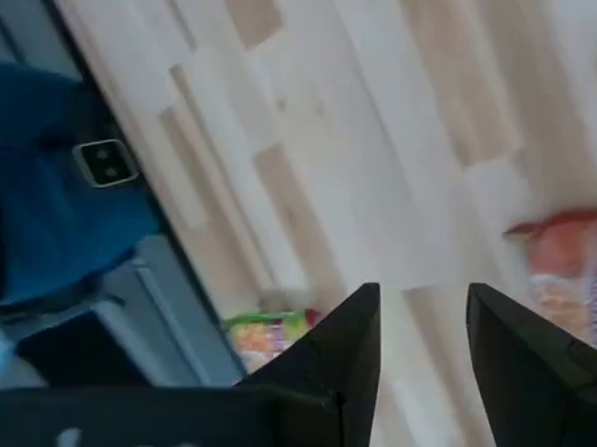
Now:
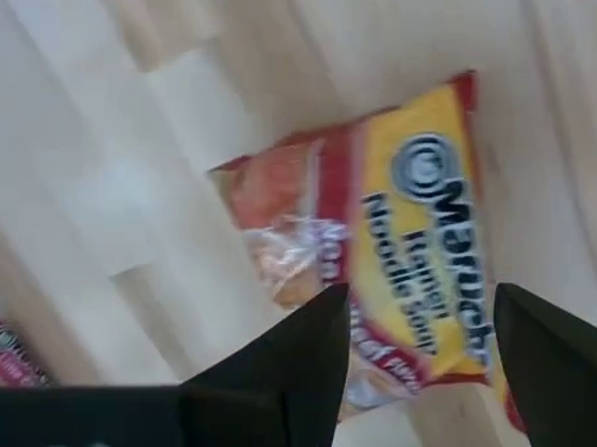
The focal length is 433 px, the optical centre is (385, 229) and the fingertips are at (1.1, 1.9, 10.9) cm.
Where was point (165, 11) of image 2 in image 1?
[488, 131]
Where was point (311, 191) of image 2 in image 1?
[595, 256]
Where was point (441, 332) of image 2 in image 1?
out of view
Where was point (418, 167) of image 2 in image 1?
out of view
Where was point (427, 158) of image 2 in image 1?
out of view
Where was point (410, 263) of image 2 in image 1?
out of view
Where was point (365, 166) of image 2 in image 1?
out of view
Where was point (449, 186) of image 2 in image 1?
out of view
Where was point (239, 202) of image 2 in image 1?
[535, 257]
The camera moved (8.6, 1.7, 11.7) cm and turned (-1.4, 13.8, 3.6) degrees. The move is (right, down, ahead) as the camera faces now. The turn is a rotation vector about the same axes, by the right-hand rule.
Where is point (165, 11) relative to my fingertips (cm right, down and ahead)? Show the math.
Same point in image 1: (488, 131)
Lens distortion: small
Corrected for the turn = (488, 131) rotated by (1.4, -13.8, -3.6) degrees = (376, 120)
Shift in x = 376 − 165 = 211 px
Pixels from centre = 376 − 385 = -9 px
Depth = (focal length × move right − pixels from centre × move ahead) / shift = (433 × 8.6 − (-9) × 11.7) / 211 = (3723.8 − (-105.3)) / 211 = 3829.1 / 211 = 18.1 cm
Right of the camera ≈ -9.4 cm
Down from the camera ≈ -9.3 cm
From the fingertips = (right, down, depth) − fingertips = (-9.4, -9.3, 18.1) − (1.1, 1.9, 10.9) = (-10.5, -11.2, 7.2) cm
Between the fingers? no
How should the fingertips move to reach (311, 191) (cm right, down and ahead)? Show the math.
Same point in image 1: (595, 256)
Lens distortion: small
Corrected for the turn = (595, 256) rotated by (1.4, -13.8, -3.6) degrees = (478, 235)
Shift in x = 478 − 311 = 167 px
Pixels from centre = 478 − 385 = 93 px
Depth = (focal length × move right − pixels from centre × move ahead) / shift = (433 × 8.6 − 93 × 11.7) / 167 = (3723.8 − 1088.1) / 167 = 2635.7 / 167 = 15.8 cm
Right of the camera = (x − centre x) × depth / focal length = (311 − 385) × 15.8 / 433 = -2.7 cm
Down from the camera = (y − centre y) × depth / focal length = (191 − 229) × 15.8 / 433 = -1.4 cm
From the fingertips = (right, down, depth) − fingertips = (-2.7, -1.4, 15.8) − (1.1, 1.9, 10.9) = (-3.8, -3.3, 4.9) cm
Between the fingers? no
